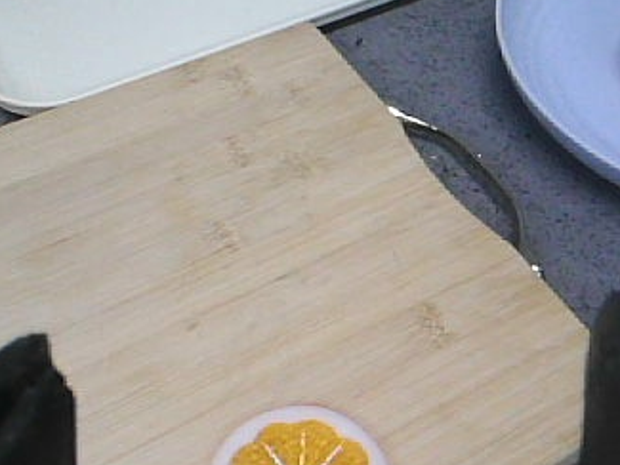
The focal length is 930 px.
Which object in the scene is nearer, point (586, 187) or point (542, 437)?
point (542, 437)

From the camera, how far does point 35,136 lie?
403 mm

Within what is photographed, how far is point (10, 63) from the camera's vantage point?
1.480 ft

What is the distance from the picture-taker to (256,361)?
33.4 cm

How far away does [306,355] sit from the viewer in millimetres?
335

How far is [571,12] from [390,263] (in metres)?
0.190

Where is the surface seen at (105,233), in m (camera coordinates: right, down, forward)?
(-0.080, 0.000, 0.371)

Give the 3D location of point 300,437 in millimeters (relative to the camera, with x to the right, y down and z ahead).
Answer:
(-3, 68, 312)

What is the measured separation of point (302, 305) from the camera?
34.8 centimetres

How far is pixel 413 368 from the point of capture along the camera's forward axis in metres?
0.330

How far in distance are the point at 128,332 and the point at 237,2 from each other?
20.8 cm

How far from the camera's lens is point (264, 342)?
338mm

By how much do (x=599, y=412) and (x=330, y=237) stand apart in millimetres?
262

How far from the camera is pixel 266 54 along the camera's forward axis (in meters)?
0.438

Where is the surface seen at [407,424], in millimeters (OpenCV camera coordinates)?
(33, 65, 318)

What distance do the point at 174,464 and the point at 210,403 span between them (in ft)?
0.079

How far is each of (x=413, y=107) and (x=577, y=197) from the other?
0.087 meters

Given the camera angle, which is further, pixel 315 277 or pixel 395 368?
pixel 315 277

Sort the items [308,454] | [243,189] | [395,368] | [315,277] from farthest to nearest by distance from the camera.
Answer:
[243,189], [315,277], [395,368], [308,454]

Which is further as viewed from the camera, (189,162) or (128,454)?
(189,162)

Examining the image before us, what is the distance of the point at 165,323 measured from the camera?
344 mm

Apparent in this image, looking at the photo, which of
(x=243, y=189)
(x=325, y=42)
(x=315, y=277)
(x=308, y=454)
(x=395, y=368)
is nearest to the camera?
(x=308, y=454)

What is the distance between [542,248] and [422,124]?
0.080 m
